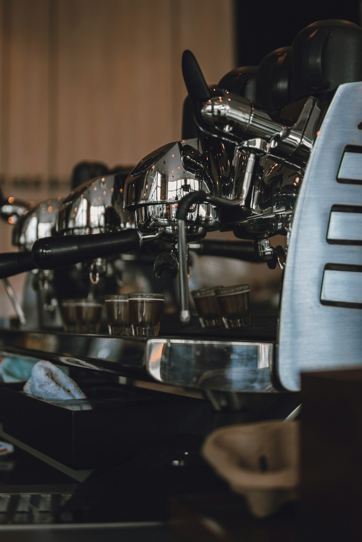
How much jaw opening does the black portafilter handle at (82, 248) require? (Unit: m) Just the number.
0.03
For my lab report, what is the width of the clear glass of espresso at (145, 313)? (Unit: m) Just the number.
0.04
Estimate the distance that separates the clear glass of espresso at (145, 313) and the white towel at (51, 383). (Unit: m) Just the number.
0.17
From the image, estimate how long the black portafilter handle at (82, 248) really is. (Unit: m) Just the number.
0.14
